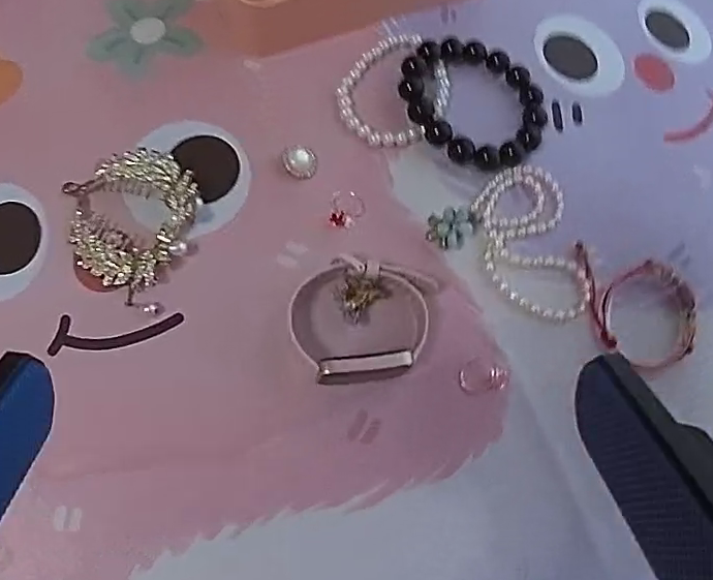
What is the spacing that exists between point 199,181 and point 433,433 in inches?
6.95

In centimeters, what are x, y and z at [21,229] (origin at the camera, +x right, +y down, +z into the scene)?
(-17.8, -2.7, 30.4)

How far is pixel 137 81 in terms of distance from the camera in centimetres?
34.1

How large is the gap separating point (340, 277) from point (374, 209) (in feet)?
0.140

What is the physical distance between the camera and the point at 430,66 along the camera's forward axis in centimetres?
36.1

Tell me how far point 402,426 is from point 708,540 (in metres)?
0.233

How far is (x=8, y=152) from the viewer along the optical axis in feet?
1.038

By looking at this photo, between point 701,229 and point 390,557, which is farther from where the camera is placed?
point 701,229

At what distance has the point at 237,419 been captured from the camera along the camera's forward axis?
293mm

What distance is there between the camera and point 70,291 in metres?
0.299

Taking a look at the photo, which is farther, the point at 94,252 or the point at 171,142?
the point at 171,142

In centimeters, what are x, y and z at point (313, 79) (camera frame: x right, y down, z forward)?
(-2.5, -12.2, 35.5)

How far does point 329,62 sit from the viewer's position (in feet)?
1.182

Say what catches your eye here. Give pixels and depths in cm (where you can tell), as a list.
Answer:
- red cord bracelet (644, 312)
- pearl necklace (524, 267)
- gold leaf bracelet (129, 219)
- pearl bracelet (370, 95)
- cartoon-print table (168, 550): 27.0 cm
- black bead bracelet (473, 116)

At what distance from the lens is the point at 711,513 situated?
0.074 m

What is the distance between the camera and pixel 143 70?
34.3 cm

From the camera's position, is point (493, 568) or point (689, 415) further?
point (689, 415)

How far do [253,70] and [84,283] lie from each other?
0.158 metres
